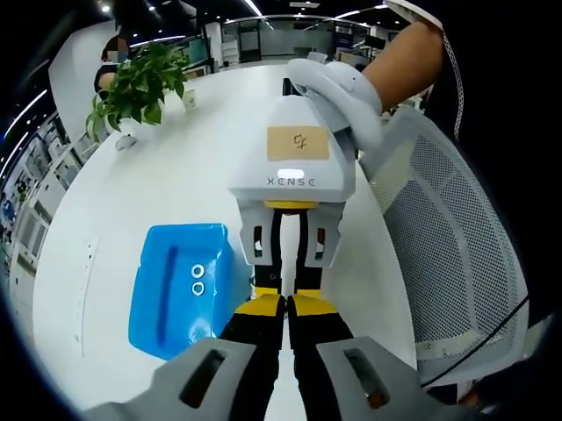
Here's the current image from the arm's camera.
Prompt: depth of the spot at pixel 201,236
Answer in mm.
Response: 218 mm

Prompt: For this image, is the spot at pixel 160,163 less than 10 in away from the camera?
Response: nope

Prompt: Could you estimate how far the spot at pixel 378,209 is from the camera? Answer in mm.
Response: 282 mm

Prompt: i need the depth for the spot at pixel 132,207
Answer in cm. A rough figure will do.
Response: 30 cm

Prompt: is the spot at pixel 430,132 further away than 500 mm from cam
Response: nope

